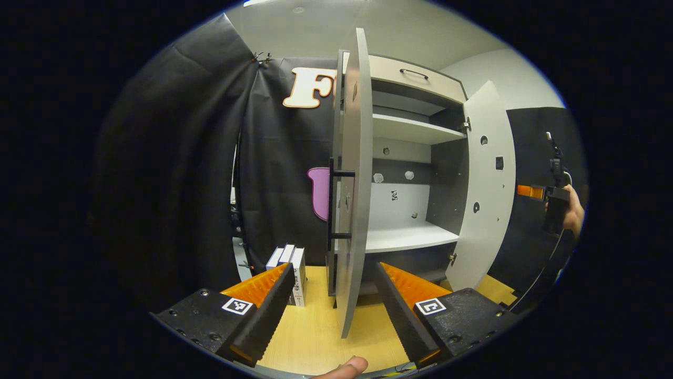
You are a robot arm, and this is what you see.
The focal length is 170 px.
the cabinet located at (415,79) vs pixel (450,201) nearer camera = cabinet located at (415,79)
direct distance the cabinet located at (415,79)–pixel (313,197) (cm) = 73
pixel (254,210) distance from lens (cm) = 74
